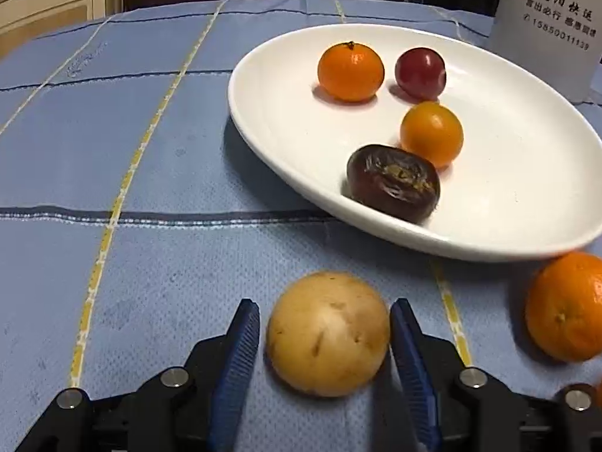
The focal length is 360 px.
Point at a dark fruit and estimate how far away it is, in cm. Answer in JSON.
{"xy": [392, 181], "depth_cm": 15.3}
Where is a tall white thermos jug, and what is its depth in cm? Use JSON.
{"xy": [559, 3], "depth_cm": 25.6}
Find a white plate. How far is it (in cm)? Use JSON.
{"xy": [529, 186], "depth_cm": 20.4}
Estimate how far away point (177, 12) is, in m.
0.393
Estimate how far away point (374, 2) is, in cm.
46.1
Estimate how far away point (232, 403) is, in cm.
8.0
